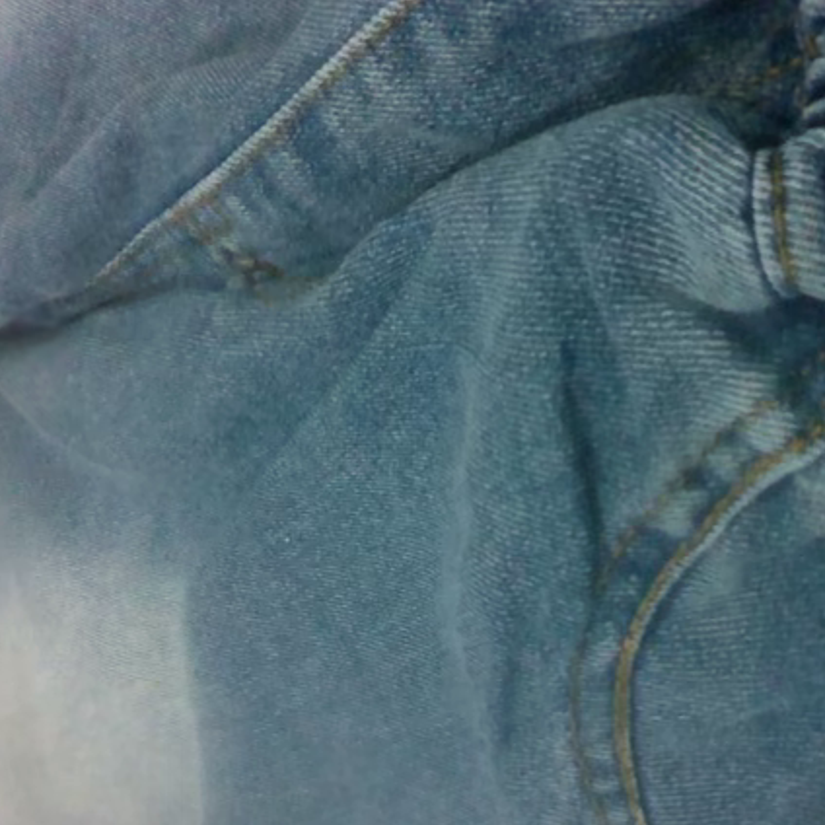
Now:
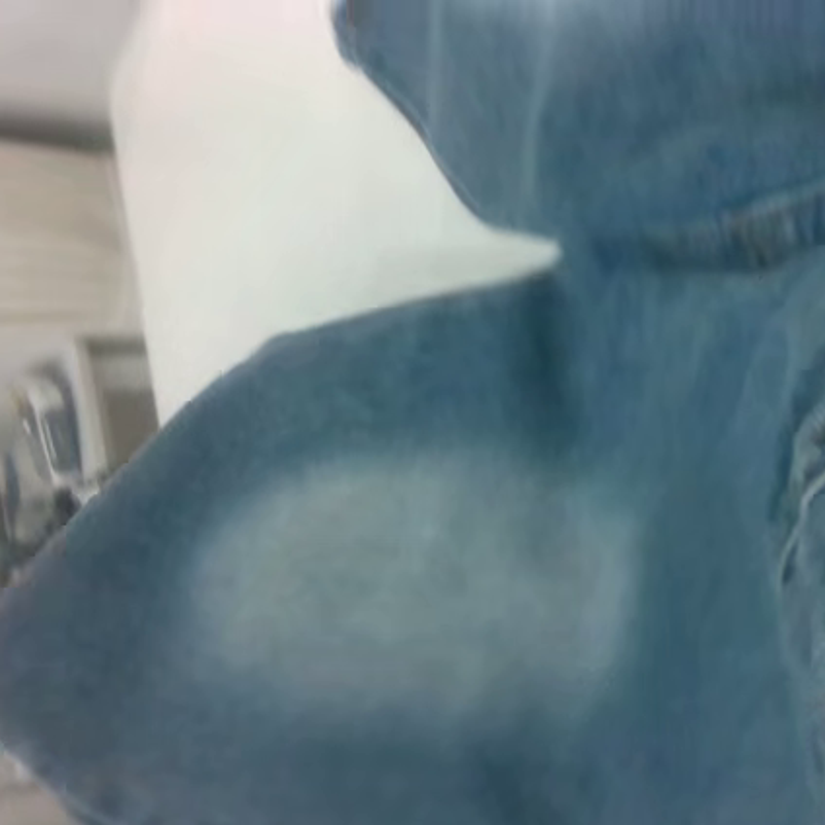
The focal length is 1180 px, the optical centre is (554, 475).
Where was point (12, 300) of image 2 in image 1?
out of view
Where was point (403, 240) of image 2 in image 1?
out of view
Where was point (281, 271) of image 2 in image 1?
out of view
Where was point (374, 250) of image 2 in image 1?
out of view
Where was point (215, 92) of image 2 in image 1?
out of view
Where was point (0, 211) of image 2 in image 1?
out of view
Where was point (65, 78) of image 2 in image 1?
out of view
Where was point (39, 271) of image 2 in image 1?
out of view
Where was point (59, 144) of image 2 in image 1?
out of view
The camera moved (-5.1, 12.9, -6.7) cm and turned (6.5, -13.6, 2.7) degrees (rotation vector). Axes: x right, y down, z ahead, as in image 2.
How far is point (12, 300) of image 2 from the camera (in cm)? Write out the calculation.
Same point in image 1: out of view, so can't triangulate
Depth by eye ~ 110.0 cm
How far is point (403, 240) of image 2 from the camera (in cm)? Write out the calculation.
Same point in image 1: out of view, so can't triangulate
Depth by eye ~ 51.4 cm
